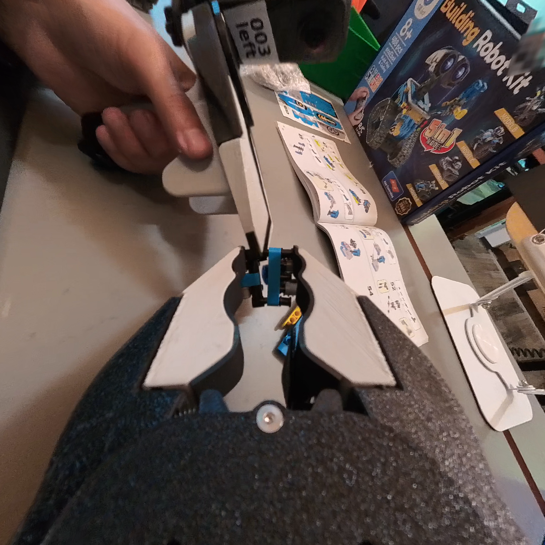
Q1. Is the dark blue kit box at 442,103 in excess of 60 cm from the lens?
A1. no

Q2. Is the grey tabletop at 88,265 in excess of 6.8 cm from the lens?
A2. yes

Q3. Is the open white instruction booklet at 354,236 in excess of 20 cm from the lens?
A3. yes

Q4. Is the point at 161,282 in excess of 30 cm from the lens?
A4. no

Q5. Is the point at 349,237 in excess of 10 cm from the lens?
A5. yes

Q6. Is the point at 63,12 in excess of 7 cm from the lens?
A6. yes

